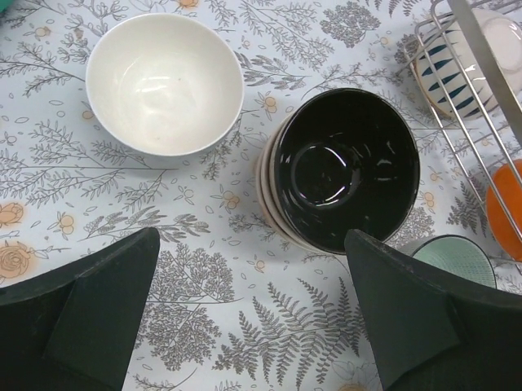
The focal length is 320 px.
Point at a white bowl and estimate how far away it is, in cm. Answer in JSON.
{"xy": [164, 79], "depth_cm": 28.7}
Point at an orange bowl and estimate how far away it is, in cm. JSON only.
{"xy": [504, 179], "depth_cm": 32.2}
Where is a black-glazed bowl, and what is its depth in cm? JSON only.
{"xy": [347, 167], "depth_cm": 26.2}
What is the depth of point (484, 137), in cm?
37.2
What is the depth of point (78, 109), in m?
0.29
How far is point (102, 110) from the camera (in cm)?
23.5
